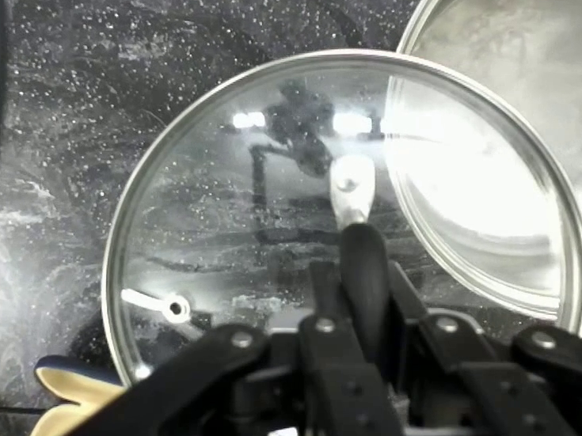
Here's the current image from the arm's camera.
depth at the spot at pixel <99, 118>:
34.1 centimeters
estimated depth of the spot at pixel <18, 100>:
33.8 centimeters
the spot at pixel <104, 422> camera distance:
9.2 centimeters
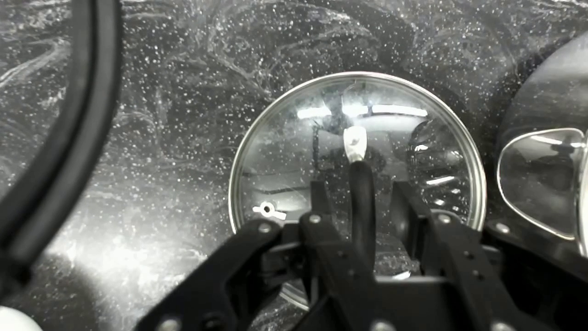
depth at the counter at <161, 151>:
24.1 centimeters
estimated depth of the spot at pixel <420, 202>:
14.2 centimeters
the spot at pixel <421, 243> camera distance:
13.6 centimeters
